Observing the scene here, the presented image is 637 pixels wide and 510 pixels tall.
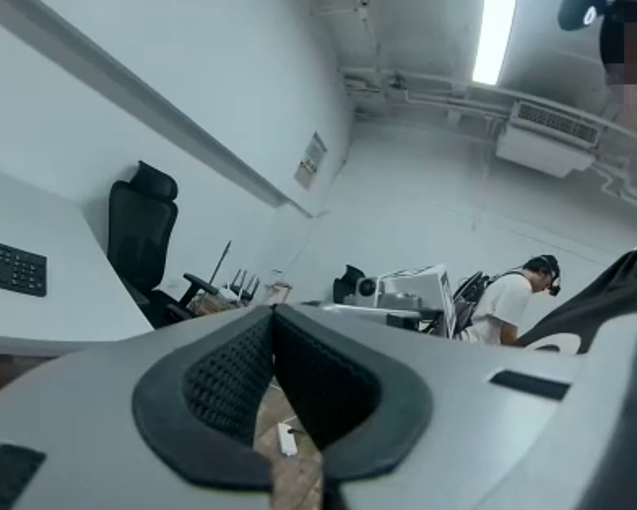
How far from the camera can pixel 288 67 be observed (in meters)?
1.488

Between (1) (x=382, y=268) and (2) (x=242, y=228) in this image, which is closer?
(2) (x=242, y=228)

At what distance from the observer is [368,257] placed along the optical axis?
2626 mm

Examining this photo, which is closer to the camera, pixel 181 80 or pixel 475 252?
pixel 181 80

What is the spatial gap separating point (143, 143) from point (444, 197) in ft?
8.985

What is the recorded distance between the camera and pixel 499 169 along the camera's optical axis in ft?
7.713

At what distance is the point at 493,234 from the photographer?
2312mm

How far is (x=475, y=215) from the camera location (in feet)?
7.836

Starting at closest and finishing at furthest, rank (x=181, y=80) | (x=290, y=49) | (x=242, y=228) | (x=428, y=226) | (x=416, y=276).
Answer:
1. (x=416, y=276)
2. (x=181, y=80)
3. (x=290, y=49)
4. (x=242, y=228)
5. (x=428, y=226)

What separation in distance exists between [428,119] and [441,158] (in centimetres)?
50.4

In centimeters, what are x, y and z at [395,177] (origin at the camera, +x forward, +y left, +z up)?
(268.0, -89.7, 84.1)

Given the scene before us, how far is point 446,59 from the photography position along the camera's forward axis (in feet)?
5.515

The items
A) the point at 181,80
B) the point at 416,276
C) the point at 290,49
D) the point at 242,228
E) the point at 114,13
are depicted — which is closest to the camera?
the point at 416,276

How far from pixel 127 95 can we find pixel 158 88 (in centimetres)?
18.2

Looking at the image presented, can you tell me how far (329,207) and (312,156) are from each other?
2.295 feet

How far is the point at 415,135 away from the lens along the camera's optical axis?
2675mm

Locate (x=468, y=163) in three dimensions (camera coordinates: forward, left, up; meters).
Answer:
(2.460, -1.709, 0.926)

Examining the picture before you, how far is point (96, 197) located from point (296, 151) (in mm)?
1612

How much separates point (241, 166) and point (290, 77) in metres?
0.819

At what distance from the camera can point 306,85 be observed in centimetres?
175.8

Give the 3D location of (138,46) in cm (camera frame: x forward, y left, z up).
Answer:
(62.5, 76.5, 88.2)

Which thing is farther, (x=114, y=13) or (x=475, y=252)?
(x=475, y=252)

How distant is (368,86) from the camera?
2259mm
